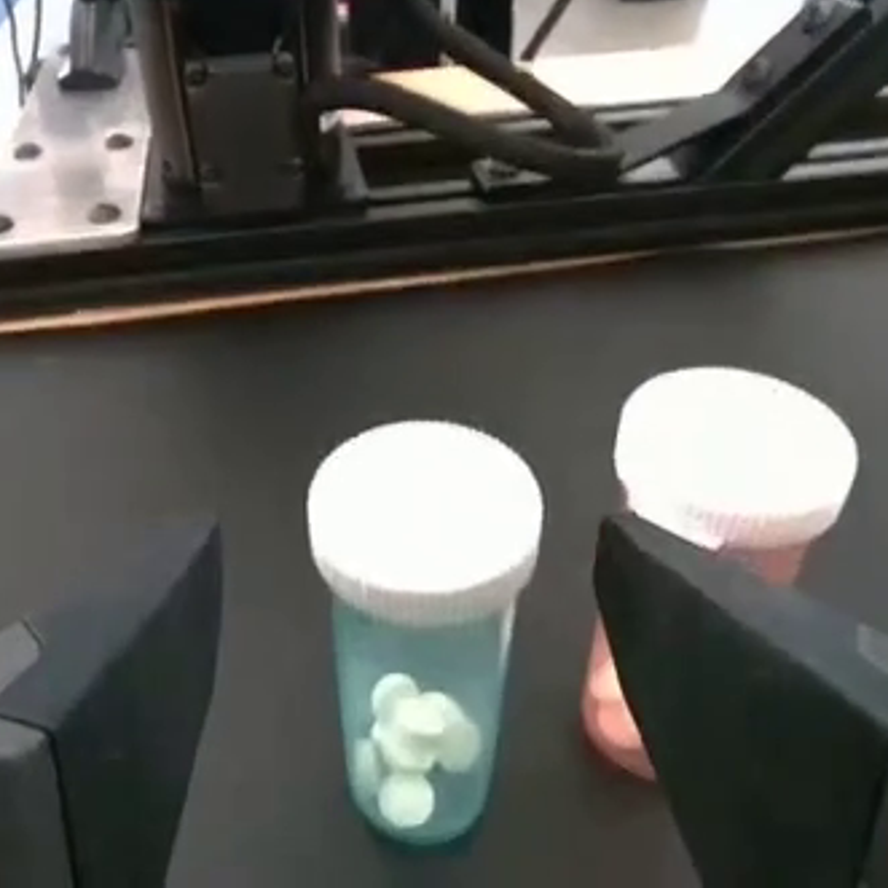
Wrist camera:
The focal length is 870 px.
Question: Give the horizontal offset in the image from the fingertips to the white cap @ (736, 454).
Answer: right: 3.6 centimeters

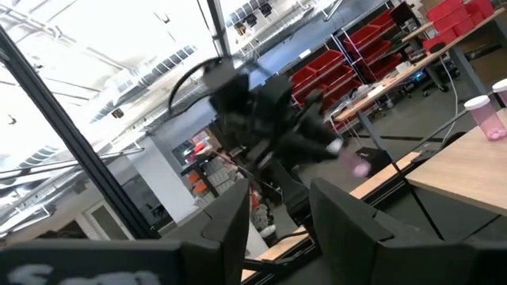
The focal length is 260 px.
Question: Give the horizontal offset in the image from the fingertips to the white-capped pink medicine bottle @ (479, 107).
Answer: right: 30.4 centimeters

